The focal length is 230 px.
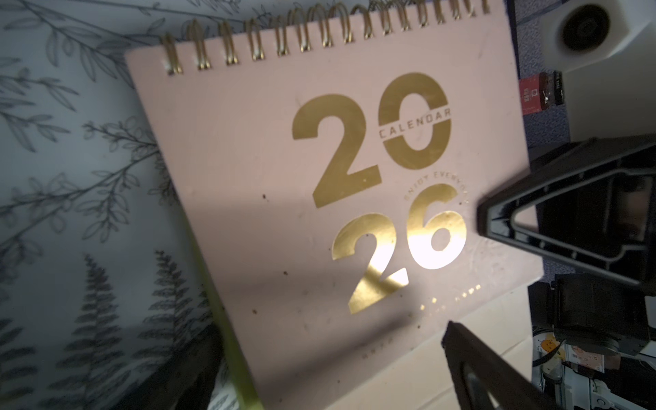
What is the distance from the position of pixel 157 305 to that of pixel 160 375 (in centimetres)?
2.5

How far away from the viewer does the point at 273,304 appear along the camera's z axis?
8.4cm

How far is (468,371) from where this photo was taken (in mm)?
79

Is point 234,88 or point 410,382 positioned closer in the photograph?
point 234,88

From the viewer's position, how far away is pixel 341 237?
8.8 cm

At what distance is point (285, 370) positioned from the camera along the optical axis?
8.7 cm

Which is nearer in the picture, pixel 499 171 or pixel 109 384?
pixel 109 384

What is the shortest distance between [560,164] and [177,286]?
0.582 feet

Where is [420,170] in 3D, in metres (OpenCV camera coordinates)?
(0.036, -0.013, 0.094)

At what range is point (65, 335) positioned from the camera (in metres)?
0.070

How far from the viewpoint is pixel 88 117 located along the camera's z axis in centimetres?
7.5

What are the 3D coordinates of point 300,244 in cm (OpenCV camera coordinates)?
(-1.1, 1.4, 8.3)

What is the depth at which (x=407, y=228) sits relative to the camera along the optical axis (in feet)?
0.315

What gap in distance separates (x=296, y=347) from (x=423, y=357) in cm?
7.3

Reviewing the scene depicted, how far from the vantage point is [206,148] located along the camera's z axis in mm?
71

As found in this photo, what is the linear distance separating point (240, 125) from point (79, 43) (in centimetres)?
5.8

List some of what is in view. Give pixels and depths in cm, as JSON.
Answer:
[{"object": "peach calendar", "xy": [284, 185], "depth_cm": 7.8}]
